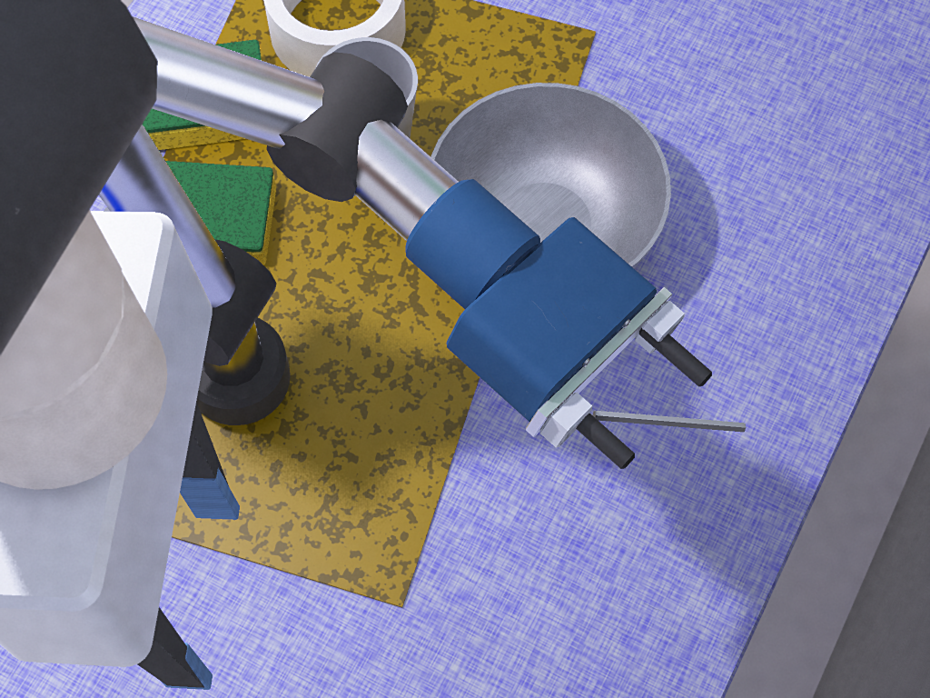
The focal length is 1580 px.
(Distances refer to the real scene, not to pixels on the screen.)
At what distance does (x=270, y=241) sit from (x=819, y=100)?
41.0 centimetres

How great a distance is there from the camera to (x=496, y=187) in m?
1.103

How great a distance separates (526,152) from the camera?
43.63 inches

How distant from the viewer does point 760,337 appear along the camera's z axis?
1.063 m

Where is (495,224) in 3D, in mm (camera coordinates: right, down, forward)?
(15, -61, 775)

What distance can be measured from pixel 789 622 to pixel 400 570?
93.6 centimetres

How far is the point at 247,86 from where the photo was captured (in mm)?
772

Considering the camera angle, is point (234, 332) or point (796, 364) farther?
point (796, 364)

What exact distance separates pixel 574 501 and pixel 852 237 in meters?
0.278

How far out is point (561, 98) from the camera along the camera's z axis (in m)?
1.089

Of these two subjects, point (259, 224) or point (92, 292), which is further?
point (259, 224)

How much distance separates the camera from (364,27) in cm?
111.0

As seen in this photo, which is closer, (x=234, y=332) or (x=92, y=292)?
(x=92, y=292)

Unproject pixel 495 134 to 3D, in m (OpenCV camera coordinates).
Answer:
(0.021, -0.149, 1.098)

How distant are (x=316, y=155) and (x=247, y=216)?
292mm

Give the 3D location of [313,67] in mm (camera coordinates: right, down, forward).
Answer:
(-108, -202, 1131)

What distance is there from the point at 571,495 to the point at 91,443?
0.611 metres

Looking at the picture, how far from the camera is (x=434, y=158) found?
1.055 metres

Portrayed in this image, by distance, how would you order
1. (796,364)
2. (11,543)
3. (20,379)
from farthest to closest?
1. (796,364)
2. (11,543)
3. (20,379)

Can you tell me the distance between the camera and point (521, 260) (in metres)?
0.779

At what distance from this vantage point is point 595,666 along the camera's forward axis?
0.967 m

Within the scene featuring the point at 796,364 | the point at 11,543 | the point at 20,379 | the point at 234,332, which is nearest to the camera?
the point at 20,379

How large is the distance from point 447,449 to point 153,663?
478mm
